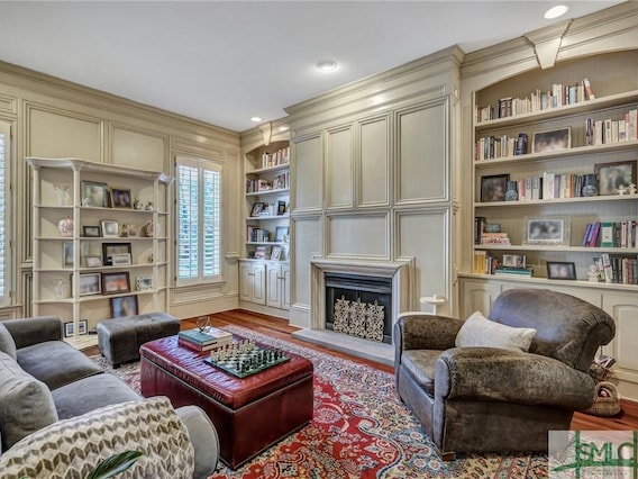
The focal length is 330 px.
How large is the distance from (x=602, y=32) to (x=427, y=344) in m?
2.93

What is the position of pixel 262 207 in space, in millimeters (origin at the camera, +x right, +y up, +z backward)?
(-999, 561, -5773)

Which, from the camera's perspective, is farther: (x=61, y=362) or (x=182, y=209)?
(x=182, y=209)

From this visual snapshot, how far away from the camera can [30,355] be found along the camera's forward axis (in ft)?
7.22

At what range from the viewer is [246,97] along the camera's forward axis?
4277 mm

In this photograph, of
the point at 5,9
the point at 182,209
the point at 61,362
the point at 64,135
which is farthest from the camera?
the point at 182,209

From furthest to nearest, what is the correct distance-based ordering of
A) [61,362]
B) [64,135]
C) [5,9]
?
[64,135] > [5,9] > [61,362]

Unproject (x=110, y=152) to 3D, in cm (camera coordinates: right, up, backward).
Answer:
(-273, 114, -423)

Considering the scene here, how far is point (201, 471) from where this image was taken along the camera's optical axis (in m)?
1.22

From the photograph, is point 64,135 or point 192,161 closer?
point 64,135

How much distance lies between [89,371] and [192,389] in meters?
0.68

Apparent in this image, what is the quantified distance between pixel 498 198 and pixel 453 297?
3.64 ft

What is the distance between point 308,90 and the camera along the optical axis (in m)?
4.15

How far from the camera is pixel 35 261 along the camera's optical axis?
350 cm

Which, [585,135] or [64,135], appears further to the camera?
[64,135]

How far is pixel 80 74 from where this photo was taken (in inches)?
142

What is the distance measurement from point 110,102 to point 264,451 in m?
4.46

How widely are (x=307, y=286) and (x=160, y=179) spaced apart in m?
2.51

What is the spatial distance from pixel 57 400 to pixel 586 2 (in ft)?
14.6

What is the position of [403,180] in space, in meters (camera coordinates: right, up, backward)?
(0.92, 0.65, -3.69)

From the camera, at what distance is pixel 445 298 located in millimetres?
3343

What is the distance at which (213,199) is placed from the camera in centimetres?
543

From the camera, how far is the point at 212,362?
2.15 metres
